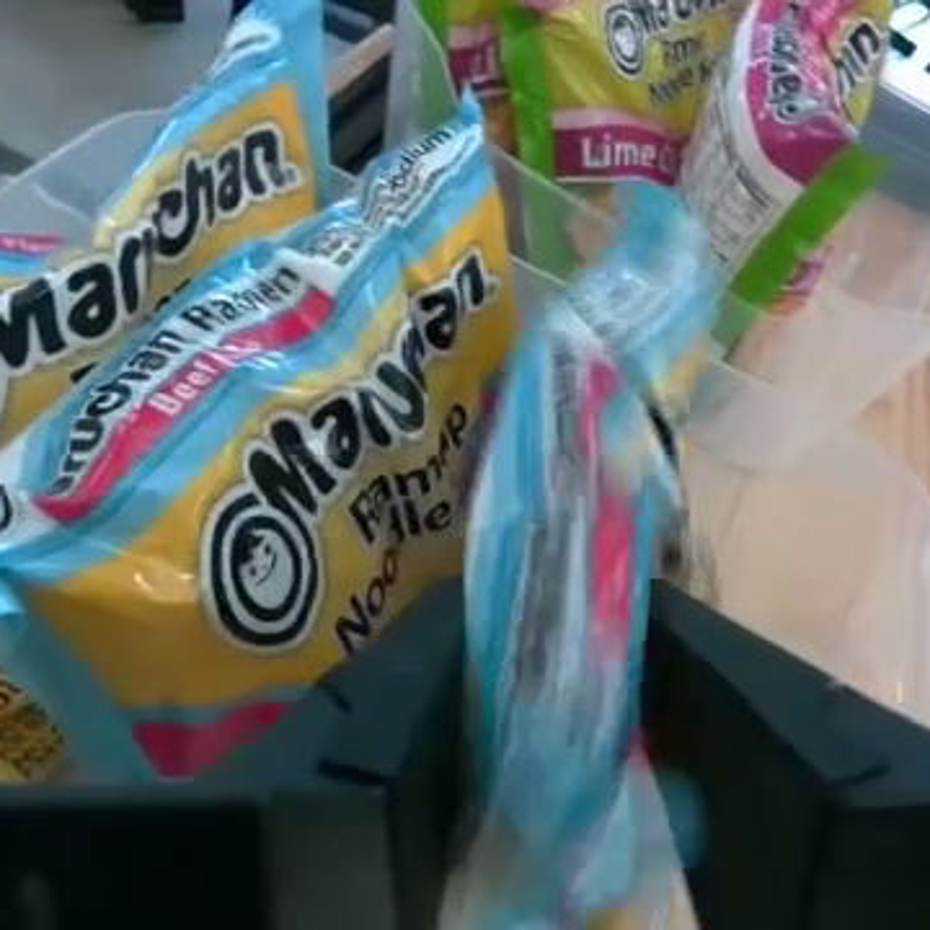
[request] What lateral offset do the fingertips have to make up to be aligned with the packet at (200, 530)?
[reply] 4.5 centimeters left.
